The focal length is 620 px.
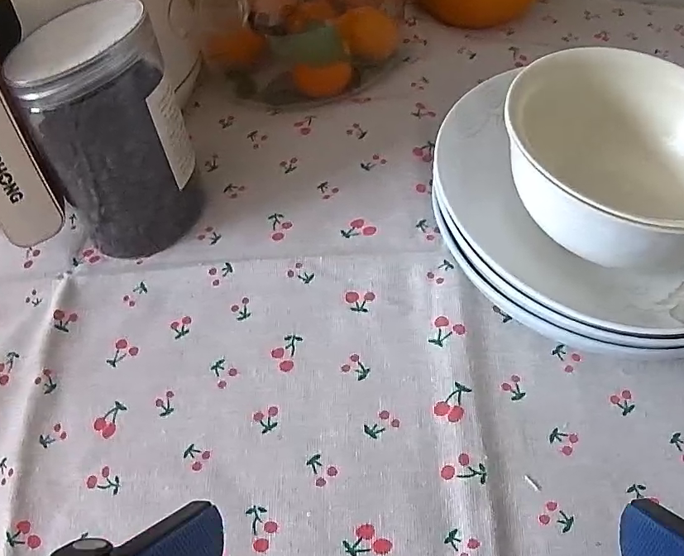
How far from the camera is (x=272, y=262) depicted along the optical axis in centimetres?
29.2

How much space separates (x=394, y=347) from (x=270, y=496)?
8.0 centimetres

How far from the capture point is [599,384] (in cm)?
23.7

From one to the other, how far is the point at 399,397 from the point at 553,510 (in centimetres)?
7.6

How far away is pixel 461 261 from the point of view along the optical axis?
24.7cm

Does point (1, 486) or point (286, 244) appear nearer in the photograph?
point (1, 486)

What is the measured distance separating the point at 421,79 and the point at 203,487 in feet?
0.903

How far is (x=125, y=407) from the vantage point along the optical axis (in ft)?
0.830

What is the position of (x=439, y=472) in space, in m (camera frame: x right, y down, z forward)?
(0.036, 0.072, 0.220)

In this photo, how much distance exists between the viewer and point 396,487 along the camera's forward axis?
0.718 feet

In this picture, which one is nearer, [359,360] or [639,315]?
[639,315]

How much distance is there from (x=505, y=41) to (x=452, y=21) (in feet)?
0.138

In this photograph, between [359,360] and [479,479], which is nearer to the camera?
[479,479]

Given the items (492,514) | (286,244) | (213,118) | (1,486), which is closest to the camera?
(492,514)

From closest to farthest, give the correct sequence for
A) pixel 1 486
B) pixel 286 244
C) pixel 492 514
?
pixel 492 514 → pixel 1 486 → pixel 286 244

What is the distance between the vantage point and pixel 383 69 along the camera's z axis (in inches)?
14.94

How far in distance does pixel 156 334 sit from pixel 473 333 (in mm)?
142

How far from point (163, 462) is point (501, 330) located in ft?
0.500

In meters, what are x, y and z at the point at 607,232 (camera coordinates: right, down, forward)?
(0.094, -0.018, 0.207)

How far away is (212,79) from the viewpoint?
0.387 m

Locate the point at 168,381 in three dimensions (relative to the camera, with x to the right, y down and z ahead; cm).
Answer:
(-7.6, 4.3, 25.8)

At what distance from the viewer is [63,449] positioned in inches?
9.59

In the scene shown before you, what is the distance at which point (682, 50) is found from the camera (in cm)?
40.6
